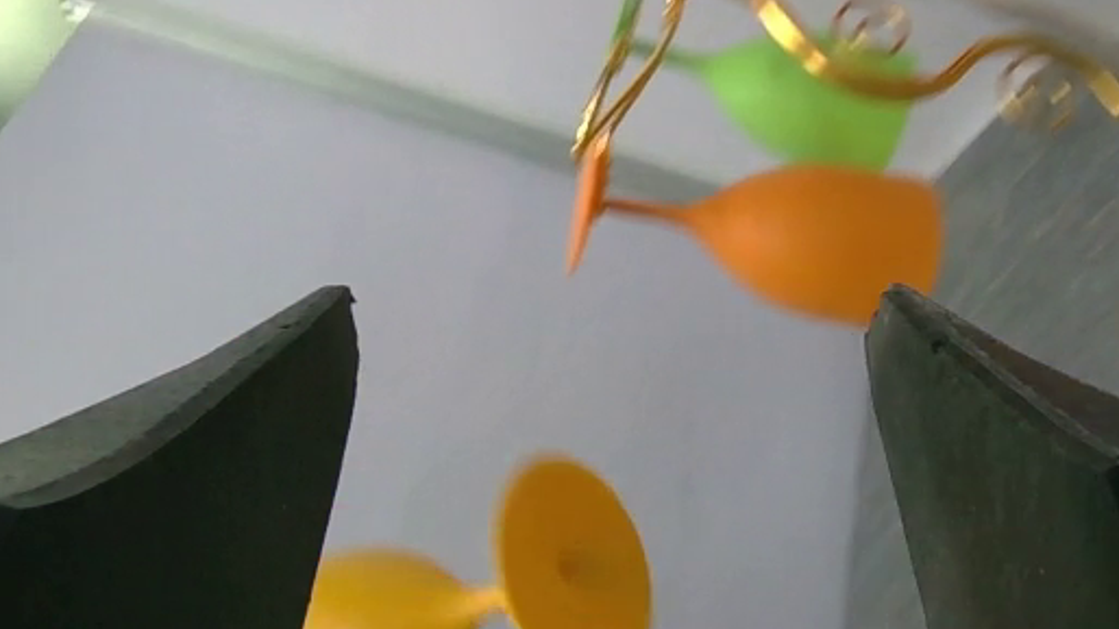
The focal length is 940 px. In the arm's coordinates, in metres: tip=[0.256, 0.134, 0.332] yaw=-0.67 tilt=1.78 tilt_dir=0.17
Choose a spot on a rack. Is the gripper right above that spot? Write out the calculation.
Rack: at (891, 83)
Going straight down, the gripper lands: right of the picture
Gap right in the picture ≈ 0.067 m (as if seen from straight overhead; perspective puts the point's pixel left of the landing spot)
Gap up in the picture ≈ 0.275 m
Picture right, in the arm's axes = (cos(yaw), sin(yaw)) = (cos(-0.67), sin(-0.67)) = (0.784, -0.621)
Picture up, in the arm's axes = (-sin(yaw), cos(yaw)) = (0.621, 0.784)
Move = gap right * picture right + gap up * picture up = 0.067 * (0.784, -0.621) + 0.275 * (0.621, 0.784) = (0.223, 0.174) m
Target = tip + move = (0.256, 0.134) + (0.223, 0.174) = (0.479, 0.308) m
Length of the move = sqrt(0.223^2 + 0.174^2) = 0.283 m
Lined up (within 0.02 m)? 0.283 >= 0.02, so no
